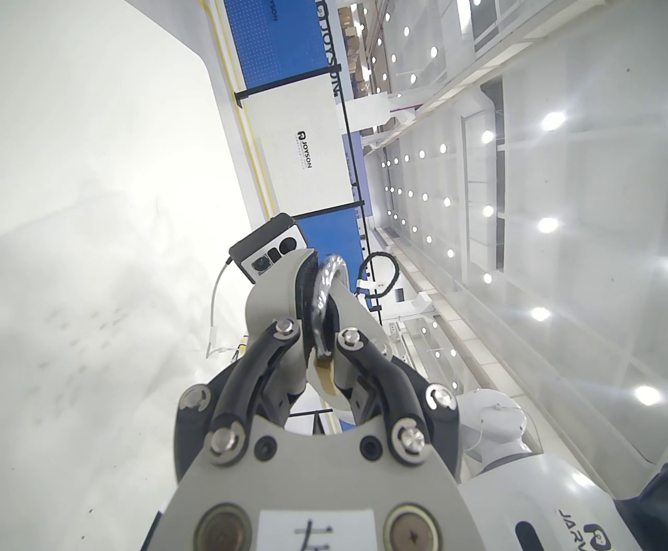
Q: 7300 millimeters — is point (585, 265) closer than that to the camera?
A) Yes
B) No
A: A
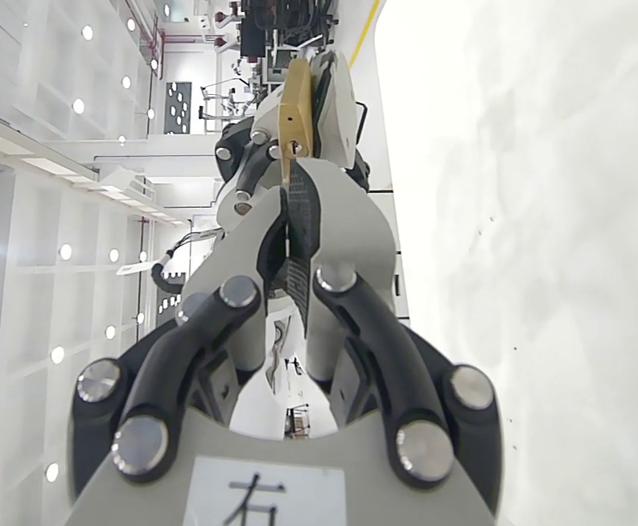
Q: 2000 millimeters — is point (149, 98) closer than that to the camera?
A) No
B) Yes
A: A
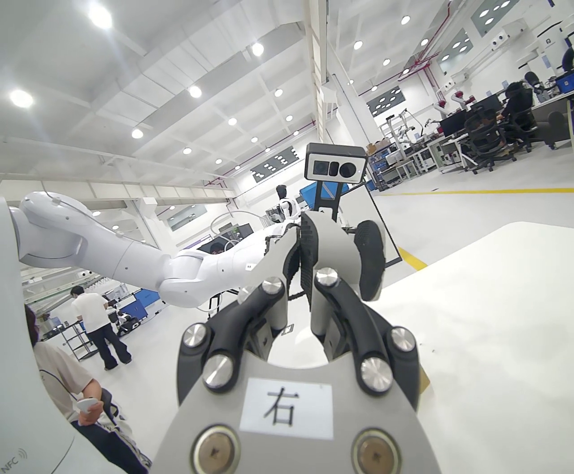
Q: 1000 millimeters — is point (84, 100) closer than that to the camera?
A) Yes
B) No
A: B
